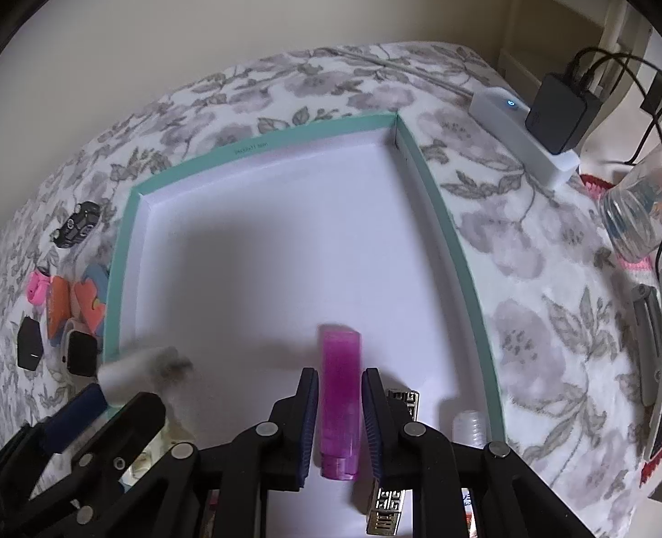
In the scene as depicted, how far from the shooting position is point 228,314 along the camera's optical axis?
169 millimetres

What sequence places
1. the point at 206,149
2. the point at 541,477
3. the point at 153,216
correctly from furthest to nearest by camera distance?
the point at 206,149 > the point at 153,216 > the point at 541,477

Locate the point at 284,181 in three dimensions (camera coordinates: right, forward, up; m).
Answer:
(-0.036, 0.206, 0.068)

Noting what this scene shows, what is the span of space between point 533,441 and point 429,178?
0.588 ft

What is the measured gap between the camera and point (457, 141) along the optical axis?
212mm

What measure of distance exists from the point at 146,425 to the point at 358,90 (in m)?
0.323

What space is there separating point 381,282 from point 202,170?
169mm

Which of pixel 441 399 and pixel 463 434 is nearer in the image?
pixel 463 434

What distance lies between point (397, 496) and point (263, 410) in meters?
0.088

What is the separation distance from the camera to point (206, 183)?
0.710 ft

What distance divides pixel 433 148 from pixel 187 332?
235 mm

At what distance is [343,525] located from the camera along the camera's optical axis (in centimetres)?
10.8

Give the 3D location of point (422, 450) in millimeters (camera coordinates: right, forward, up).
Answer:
(25, 63, -49)

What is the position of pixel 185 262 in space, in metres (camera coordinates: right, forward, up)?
(-0.108, 0.189, 0.008)

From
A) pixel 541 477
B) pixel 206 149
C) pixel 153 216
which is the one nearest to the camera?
pixel 541 477

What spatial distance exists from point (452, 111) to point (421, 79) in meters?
0.069

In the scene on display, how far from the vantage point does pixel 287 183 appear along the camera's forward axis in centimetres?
20.5

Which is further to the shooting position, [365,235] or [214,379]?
[365,235]

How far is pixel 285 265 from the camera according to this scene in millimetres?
177

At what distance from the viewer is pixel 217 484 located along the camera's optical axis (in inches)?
2.26

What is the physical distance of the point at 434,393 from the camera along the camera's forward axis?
0.135 meters

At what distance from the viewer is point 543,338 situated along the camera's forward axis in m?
0.139

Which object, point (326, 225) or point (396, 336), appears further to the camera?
point (326, 225)
